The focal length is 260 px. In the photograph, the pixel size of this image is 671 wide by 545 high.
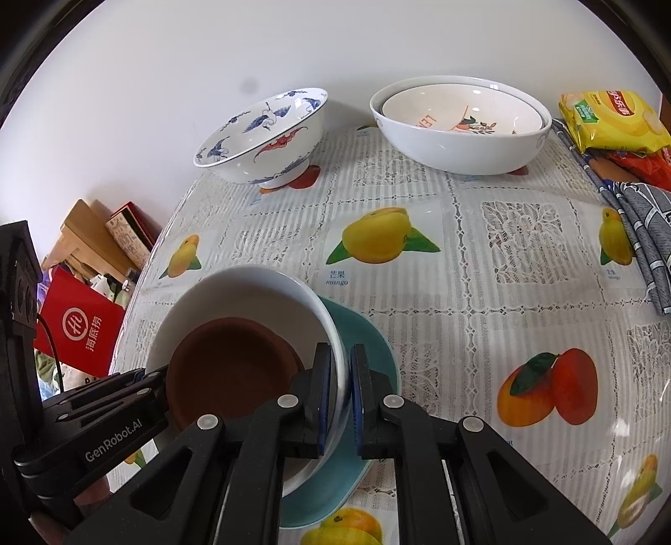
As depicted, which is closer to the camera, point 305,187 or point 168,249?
point 305,187

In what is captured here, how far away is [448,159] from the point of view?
0.190 m

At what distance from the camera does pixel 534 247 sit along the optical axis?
16.5 centimetres

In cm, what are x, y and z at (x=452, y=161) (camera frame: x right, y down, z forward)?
(9.6, -10.8, 19.0)

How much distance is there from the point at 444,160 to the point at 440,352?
0.159 metres

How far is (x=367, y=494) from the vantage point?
0.119 metres

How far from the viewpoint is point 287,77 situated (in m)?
0.280

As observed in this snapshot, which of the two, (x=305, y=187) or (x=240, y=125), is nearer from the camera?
(x=305, y=187)

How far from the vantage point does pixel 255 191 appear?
311mm

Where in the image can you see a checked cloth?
[646,218]

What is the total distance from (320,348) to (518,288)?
14.7 centimetres

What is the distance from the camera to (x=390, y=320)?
173mm

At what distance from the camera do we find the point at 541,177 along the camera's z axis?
0.197 m

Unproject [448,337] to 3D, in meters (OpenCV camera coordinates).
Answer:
(0.070, 0.033, 0.155)

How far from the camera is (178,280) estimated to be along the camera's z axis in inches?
10.47

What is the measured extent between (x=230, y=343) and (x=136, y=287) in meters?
0.305

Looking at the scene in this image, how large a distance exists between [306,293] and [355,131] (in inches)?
12.13

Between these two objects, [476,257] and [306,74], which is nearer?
[476,257]
